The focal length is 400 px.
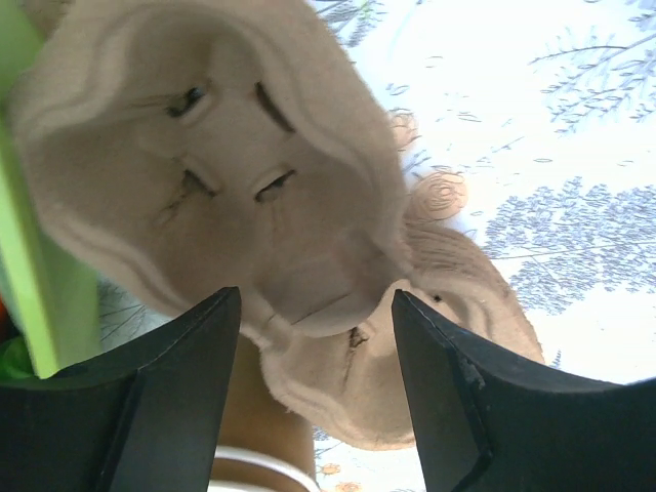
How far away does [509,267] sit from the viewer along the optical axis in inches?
8.49

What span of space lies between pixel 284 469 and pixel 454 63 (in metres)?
0.181

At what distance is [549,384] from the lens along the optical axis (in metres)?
0.064

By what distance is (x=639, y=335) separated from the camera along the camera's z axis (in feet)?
0.792

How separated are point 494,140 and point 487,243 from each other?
2.18 inches

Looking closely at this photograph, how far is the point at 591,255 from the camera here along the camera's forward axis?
209 millimetres

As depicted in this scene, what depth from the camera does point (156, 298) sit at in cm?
14.3

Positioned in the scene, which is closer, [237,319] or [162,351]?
[162,351]

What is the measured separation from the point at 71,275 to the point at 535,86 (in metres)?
0.210

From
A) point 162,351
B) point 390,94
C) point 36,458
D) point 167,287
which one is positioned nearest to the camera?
point 36,458

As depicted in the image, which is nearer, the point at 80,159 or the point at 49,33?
the point at 80,159

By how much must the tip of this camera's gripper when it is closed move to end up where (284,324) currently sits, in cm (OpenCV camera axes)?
(-1.3, 1.2, 1.0)

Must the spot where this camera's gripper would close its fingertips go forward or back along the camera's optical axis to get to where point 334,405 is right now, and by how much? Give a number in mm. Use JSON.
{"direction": "forward", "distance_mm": 36}

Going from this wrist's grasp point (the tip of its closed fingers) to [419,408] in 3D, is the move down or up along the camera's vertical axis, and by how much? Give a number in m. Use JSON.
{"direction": "down", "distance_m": 0.026}

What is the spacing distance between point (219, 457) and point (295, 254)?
90 mm

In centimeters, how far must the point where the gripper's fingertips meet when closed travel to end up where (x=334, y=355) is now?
5.4

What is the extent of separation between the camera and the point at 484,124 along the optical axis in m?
0.172

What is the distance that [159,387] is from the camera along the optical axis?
7.7 centimetres

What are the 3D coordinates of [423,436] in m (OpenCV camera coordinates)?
(0.028, 0.050, 0.106)

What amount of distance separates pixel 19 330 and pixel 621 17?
0.976 feet

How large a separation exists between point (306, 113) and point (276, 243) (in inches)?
2.58

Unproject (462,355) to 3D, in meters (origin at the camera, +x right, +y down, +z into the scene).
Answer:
(0.030, 0.022, 0.085)

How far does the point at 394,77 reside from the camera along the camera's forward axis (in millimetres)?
163

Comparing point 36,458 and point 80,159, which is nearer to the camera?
point 36,458

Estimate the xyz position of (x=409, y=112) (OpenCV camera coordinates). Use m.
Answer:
(0.038, -0.058, 0.171)

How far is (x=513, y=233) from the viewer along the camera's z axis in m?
0.203

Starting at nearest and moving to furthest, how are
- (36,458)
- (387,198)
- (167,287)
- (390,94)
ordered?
(36,458) < (387,198) < (167,287) < (390,94)
